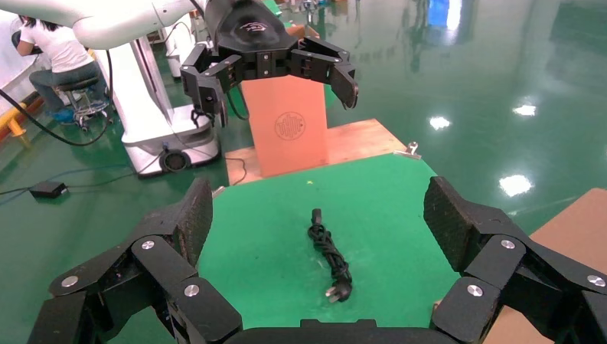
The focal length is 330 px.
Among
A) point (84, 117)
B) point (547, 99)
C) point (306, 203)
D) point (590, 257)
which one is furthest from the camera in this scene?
point (84, 117)

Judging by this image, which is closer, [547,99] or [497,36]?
[547,99]

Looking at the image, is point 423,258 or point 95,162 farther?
point 95,162

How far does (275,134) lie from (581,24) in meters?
3.720

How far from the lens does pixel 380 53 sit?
3232 mm

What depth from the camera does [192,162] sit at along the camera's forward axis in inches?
88.62

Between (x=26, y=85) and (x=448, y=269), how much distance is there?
458.1 centimetres

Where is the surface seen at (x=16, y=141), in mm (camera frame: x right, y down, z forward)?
(-2451, -261, 2788)

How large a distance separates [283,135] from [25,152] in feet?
7.600

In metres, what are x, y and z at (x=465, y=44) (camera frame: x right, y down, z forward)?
(1.563, -1.231, 3.233)

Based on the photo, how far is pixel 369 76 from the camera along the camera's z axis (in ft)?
9.248

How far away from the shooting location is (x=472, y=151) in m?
1.923

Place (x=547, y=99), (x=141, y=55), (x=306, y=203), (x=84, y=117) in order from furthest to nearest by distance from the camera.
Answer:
(x=84, y=117)
(x=547, y=99)
(x=141, y=55)
(x=306, y=203)

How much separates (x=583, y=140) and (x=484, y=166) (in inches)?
26.26

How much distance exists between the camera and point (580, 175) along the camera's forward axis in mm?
1700

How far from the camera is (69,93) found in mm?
3180

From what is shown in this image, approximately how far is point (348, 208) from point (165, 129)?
1.717 m

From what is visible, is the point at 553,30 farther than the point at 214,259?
Yes

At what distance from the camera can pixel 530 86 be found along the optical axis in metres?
2.498

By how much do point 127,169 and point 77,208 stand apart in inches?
16.91

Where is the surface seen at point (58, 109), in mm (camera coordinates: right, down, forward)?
(-2421, -619, 3234)

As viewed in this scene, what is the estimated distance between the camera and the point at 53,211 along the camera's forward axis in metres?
2.005

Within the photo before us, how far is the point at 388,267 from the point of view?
637 millimetres
